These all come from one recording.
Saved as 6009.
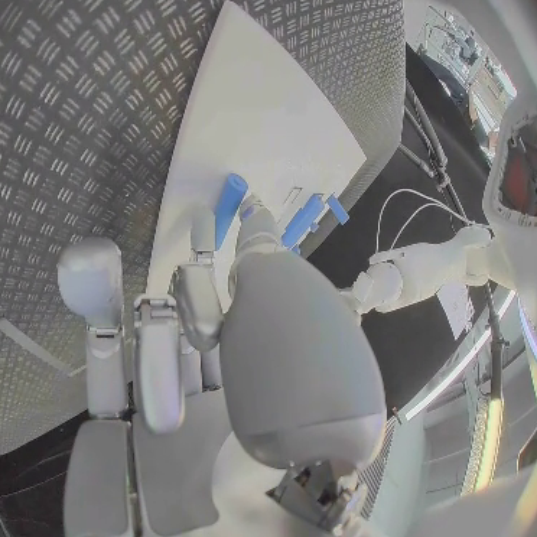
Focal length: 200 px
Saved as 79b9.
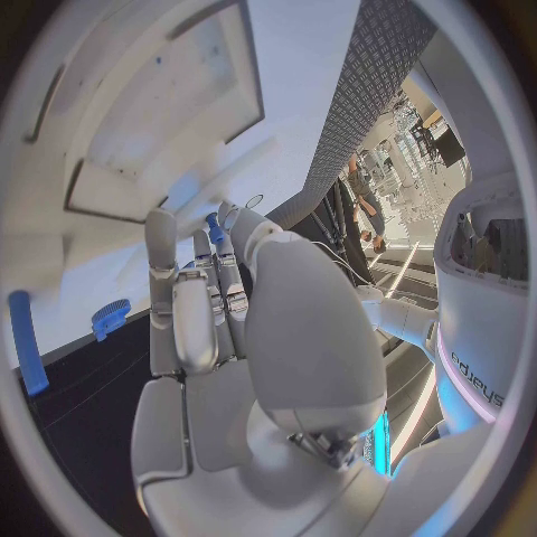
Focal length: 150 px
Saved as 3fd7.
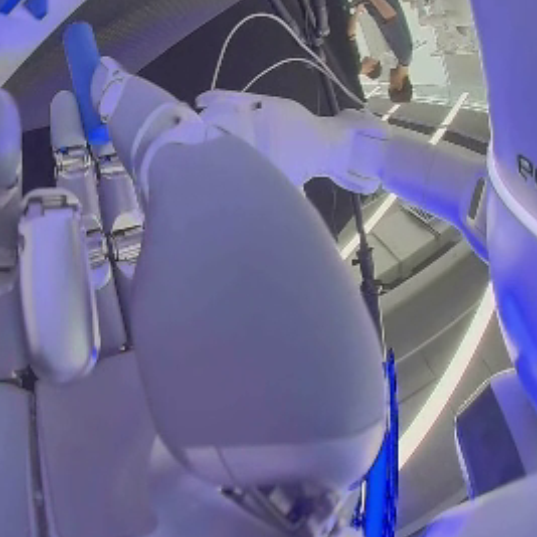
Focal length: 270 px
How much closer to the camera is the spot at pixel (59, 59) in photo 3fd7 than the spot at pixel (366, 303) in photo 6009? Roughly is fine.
192 mm.
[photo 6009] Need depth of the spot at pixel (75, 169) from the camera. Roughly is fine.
Approx. 48 mm.
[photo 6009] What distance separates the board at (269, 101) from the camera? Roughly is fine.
Approx. 96 mm.
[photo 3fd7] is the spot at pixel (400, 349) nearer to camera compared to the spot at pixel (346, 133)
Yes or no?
No.
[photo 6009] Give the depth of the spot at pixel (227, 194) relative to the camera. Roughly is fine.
Approx. 119 mm.
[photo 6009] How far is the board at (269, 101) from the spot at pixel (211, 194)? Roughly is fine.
Approx. 58 mm.
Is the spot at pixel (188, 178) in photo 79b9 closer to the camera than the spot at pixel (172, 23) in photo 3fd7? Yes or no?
Yes.
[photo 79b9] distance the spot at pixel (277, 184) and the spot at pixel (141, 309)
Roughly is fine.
Approx. 329 mm.
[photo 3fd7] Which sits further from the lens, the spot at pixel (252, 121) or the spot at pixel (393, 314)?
The spot at pixel (393, 314).
